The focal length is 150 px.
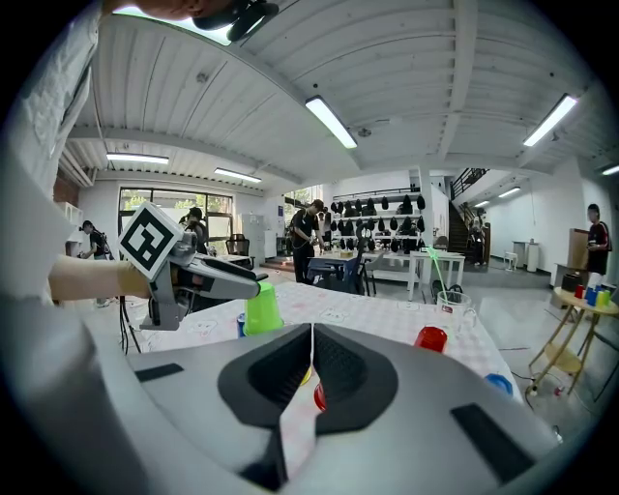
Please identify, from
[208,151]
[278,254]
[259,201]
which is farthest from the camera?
[278,254]

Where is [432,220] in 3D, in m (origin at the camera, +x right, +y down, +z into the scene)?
(2.465, -0.655, 2.438)

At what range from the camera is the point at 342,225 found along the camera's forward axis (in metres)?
3.21

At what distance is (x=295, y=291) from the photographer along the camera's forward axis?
24.42 inches

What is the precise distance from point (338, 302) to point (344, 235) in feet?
9.37

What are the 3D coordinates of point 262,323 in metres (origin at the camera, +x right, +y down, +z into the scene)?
(-0.077, 0.110, 0.209)

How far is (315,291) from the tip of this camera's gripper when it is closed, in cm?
52.3

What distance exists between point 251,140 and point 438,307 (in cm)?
326.5

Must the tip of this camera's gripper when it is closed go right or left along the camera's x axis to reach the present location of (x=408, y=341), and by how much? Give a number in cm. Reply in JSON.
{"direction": "right", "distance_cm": 22.8}

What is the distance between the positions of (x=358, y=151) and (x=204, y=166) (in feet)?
11.99

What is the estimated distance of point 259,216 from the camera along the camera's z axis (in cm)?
482.3

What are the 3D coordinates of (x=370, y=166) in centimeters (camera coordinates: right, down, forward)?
(146.8, -214.1, 316.7)

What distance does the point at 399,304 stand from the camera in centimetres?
45.3

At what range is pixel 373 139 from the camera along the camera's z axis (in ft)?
7.35

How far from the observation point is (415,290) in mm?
2372

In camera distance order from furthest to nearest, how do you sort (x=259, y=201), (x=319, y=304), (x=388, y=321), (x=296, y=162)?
(x=259, y=201), (x=296, y=162), (x=319, y=304), (x=388, y=321)

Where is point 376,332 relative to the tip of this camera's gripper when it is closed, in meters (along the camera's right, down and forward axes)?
(0.169, 0.144, 0.214)

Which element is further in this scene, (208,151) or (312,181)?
(312,181)

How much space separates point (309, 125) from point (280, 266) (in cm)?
387.9

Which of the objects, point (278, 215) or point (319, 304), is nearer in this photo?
point (319, 304)

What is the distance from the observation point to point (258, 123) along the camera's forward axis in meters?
1.78

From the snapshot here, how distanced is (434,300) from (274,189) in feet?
16.97

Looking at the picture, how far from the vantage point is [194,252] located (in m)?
0.20

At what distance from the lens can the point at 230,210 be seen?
14.309 ft

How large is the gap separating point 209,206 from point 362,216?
14.277ft

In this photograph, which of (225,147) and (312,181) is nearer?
(225,147)

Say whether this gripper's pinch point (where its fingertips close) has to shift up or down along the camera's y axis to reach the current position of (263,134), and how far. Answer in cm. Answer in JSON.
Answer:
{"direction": "up", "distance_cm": 213.2}
